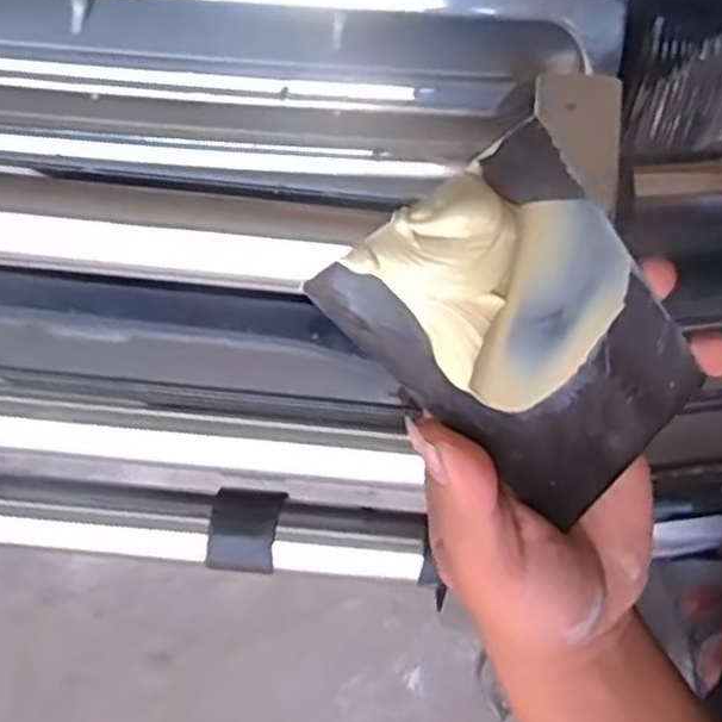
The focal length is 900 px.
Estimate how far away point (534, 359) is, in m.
0.25
